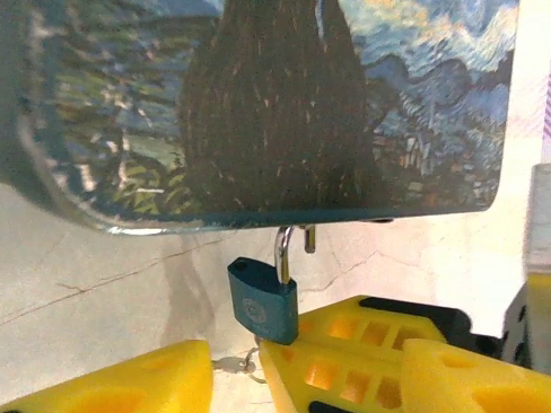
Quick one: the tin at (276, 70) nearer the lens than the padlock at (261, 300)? yes
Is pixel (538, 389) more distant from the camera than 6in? no
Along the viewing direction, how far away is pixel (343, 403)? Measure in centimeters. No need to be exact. approximately 13cm
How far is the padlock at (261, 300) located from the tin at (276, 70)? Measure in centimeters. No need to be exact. approximately 9cm
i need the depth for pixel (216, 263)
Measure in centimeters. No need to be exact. approximately 17cm
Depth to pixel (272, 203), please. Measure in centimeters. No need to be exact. approximately 8cm
